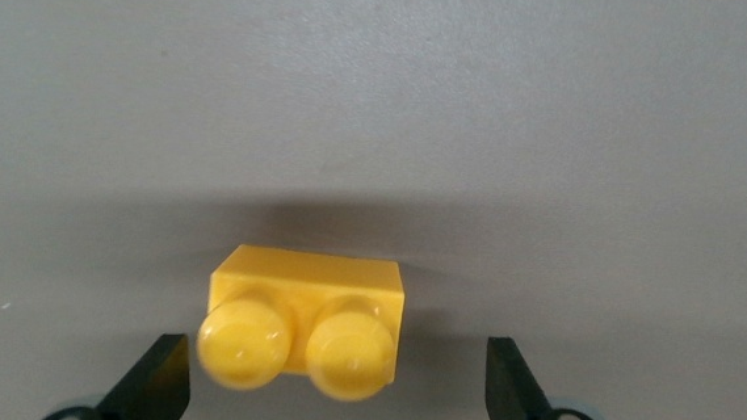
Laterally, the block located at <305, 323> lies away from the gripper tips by 1 centimeter to the left.
